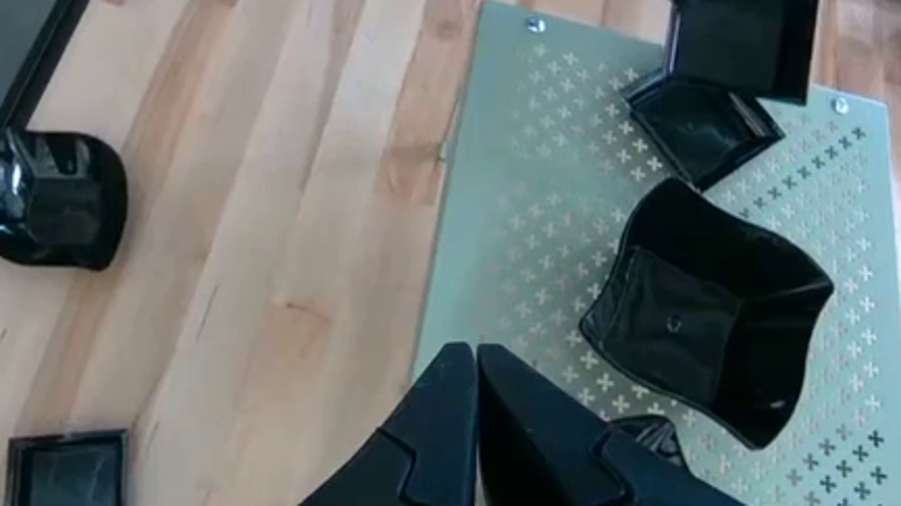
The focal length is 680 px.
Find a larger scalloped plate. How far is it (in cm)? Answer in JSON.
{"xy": [702, 336], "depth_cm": 30.0}
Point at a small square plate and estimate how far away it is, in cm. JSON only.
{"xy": [741, 21], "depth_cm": 29.3}
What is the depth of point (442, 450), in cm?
7.0
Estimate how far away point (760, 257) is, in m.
0.29
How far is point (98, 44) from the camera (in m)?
0.47
